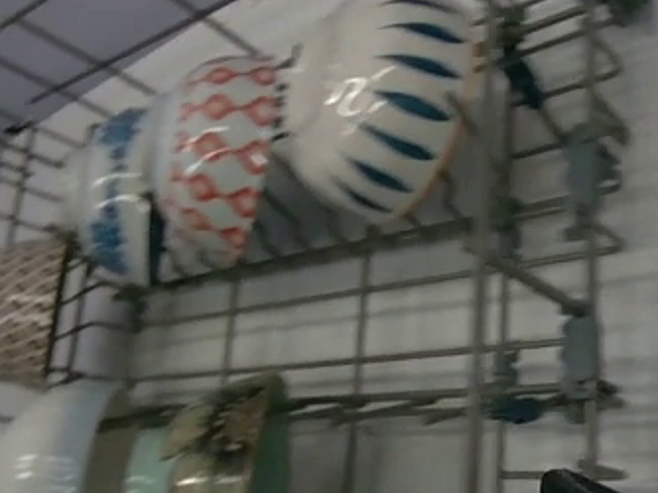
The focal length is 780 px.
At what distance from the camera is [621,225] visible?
276 mm

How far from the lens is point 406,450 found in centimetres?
30.0

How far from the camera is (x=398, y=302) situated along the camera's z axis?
1.078 feet

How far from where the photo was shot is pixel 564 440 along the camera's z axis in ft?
0.841

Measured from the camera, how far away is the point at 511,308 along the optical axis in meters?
0.287

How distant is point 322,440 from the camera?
12.89 inches

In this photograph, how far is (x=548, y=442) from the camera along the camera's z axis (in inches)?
10.22

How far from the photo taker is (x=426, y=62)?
9.48 inches
